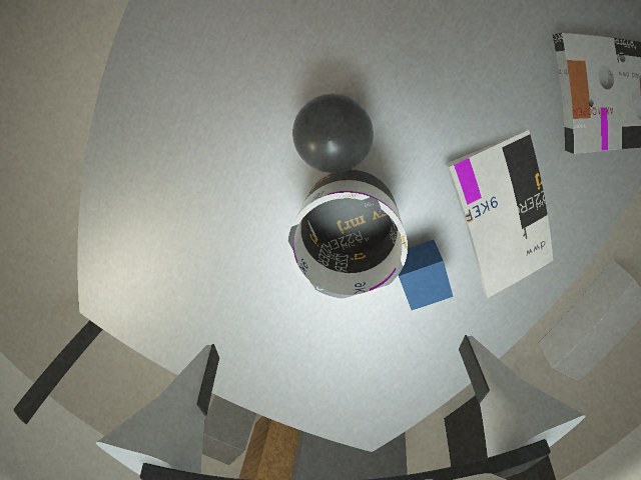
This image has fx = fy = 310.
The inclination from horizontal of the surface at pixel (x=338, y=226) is 0°.
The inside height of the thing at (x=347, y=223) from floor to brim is 61 mm.
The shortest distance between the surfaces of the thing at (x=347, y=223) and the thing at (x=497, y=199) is 51 mm.
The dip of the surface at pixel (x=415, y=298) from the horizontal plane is 0°.
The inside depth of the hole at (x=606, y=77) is 9 mm.
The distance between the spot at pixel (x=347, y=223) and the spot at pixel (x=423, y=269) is 75 mm.
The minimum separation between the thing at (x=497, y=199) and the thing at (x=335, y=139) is 66 mm.
